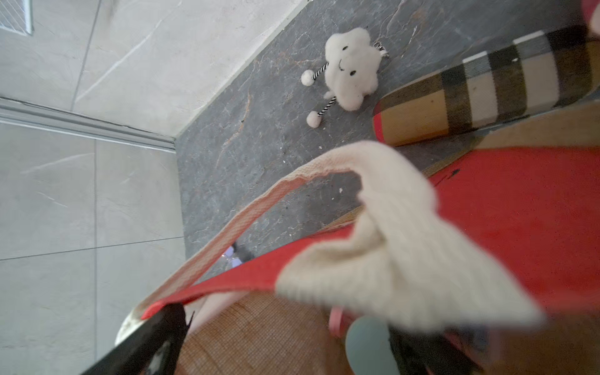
Q: Measure the straight-line distance from point x=87, y=262 to point x=354, y=93. [mm]
A: About 644 millimeters.
Q: Measure the straight-line distance from point x=417, y=30 to point x=159, y=219. [mm]
A: About 693 millimeters.
Q: Measure the straight-line distance from point x=73, y=93 to point x=139, y=333. [mm]
A: About 623 millimeters.
Q: Point x=417, y=30 or point x=87, y=262: which one is nearer the camera?
A: Point x=417, y=30.
Q: Of point x=159, y=219 and point x=73, y=93, which one is farther from the camera?
A: Point x=159, y=219.
Q: Check whether the distance from the camera to point x=354, y=93 is below 500 millimeters. Yes or no?
A: Yes.
Q: Which of these is closer to the viewer: point x=364, y=137 or point x=139, y=333?
A: Point x=139, y=333.
